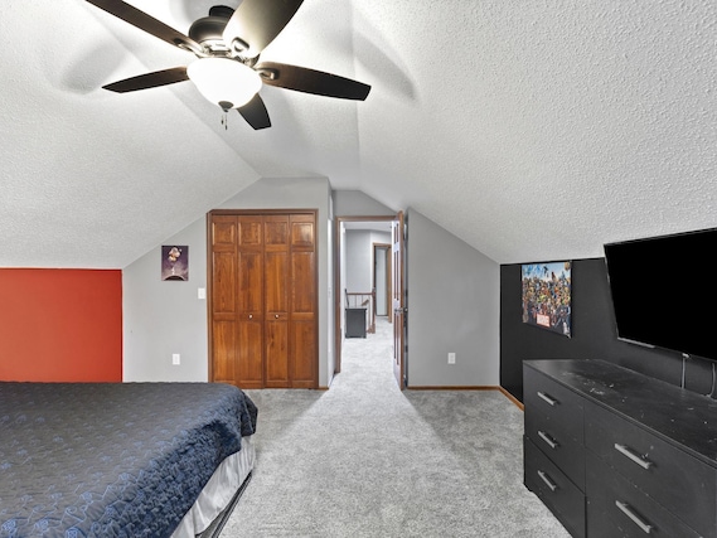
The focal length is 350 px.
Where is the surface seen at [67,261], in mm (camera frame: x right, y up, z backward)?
(-2730, 70, -3297)

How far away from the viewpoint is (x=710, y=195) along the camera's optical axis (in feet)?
4.28

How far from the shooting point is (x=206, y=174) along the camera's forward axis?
11.2ft

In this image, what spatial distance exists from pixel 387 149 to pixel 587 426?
7.16ft

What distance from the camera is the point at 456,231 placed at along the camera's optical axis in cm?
385

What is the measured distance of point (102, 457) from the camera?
1387 mm

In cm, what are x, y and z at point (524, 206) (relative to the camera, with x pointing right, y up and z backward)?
(108, 41, -230)

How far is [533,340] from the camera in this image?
3.35 meters

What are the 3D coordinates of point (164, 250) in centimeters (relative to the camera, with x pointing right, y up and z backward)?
(-225, 22, -409)

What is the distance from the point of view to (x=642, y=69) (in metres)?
1.08

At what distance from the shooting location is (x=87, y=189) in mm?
2603

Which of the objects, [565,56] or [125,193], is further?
[125,193]

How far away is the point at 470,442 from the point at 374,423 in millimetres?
828

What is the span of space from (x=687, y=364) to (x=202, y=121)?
3.34m

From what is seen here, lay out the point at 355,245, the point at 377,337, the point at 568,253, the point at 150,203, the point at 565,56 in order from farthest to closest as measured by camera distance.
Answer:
the point at 355,245 > the point at 377,337 > the point at 150,203 > the point at 568,253 > the point at 565,56

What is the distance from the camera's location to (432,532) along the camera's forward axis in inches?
73.9

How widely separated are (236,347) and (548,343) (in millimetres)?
3224

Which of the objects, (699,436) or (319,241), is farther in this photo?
(319,241)

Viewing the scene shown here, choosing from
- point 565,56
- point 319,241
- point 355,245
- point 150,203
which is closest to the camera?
point 565,56

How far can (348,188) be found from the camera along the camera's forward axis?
4.53 m

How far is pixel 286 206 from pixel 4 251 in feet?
7.98

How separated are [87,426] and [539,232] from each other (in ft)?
9.49

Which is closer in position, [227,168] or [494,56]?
[494,56]
